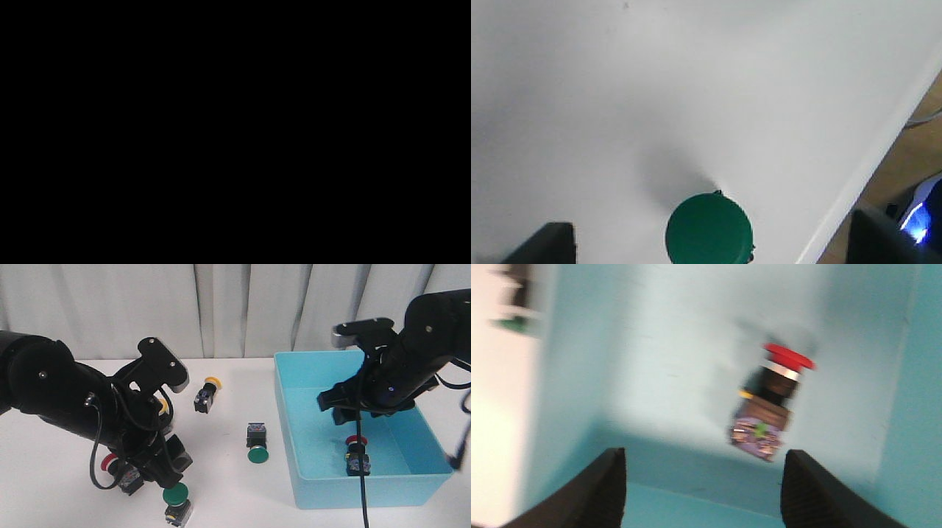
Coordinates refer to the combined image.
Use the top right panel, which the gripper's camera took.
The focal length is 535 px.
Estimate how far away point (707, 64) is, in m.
0.323
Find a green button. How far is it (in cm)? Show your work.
Position in the image: (709, 237)
Opposite edges: (669, 258), (747, 219)
Span in the image = √((747 − 669)² + (258 − 219)²) = 87 px
Physical span ≈ 3.7 cm
Depth = focal length × physical span ÷ span in the image = 535 × 3.7 ÷ 87 = 22.8 cm
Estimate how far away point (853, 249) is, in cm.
11.5
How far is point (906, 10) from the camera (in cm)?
32.0
